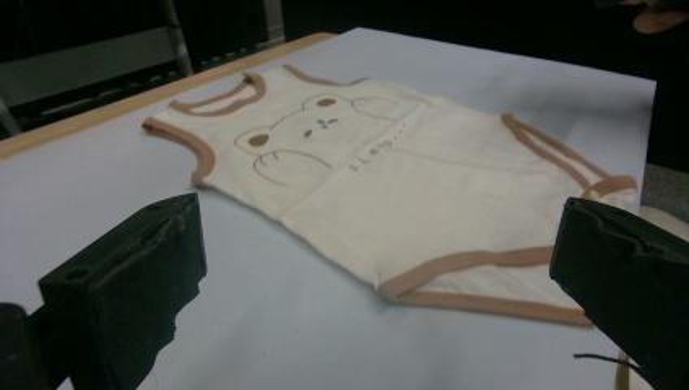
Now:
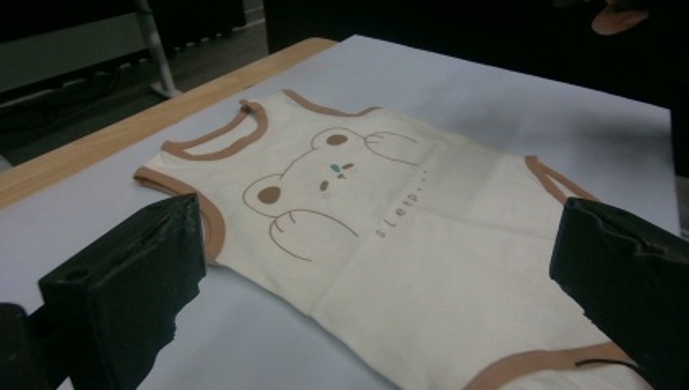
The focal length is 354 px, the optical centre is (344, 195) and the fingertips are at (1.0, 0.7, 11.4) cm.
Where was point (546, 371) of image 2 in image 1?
[488, 266]
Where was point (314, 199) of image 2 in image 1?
[297, 143]
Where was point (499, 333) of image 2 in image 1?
[448, 238]
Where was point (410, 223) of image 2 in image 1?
[381, 160]
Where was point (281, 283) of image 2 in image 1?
[258, 198]
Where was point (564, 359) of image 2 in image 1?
[506, 258]
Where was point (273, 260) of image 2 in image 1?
[253, 183]
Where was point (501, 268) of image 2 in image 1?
[460, 193]
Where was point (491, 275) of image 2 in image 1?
[450, 197]
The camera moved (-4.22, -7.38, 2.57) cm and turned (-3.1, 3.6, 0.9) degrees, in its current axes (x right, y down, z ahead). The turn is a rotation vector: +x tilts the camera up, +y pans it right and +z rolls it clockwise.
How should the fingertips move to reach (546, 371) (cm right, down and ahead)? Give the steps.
Same point in image 1: (488, 266)
Lens distortion: small
With the camera's turn undone = (488, 266) rotated by (3.1, -3.6, -0.9) degrees = (462, 243)
Disparity in y = 243 - 371 = -128 px
Pixels from centre = 243 - 195 = 48 px
Depth = (focal length * move down - pixels from centre * move ahead) / disparity = (354 * (-7.38) - 48 * 2.57) / (-128) = (-2612.52 - 123.36) / (-128) = -2735.88 / (-128) = 21.4 cm
Right of the camera ≈ 12.4 cm
Down from the camera ≈ 10.8 cm
From the fingertips = (right, down, depth) - fingertips = (12.4, 10.8, 21.4) - (1.0, 0.7, 11.4) = (11.4, 10.1, 10.0) cm
Between the fingers? no
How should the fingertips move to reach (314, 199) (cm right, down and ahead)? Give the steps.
Same point in image 1: (297, 143)
Lens distortion: small
With the camera's turn undone = (297, 143) rotated by (3.1, -3.6, -0.9) degrees = (273, 124)
Disparity in y = 124 - 199 = -75 px
Pixels from centre = 124 - 195 = -71 px
Depth = (focal length * move down - pixels from centre * move ahead) / disparity = (354 * (-7.38) - (-71) * 2.57) / (-75) = (-2612.52 - (-182.47)) / (-75) = -2430.05 / (-75) = 32.4 cm
Right of the camera = (x - centre x) * depth / focal length = (314 - 344) * 32.4 / 354 = -2.7 cm
Down from the camera = (y - centre y) * depth / focal length = (199 - 195) * 32.4 / 354 = 0.4 cm
From the fingertips = (right, down, depth) - fingertips = (-2.7, 0.4, 32.4) - (1.0, 0.7, 11.4) = (-3.7, -0.3, 21.0) cm
Between the fingers? no
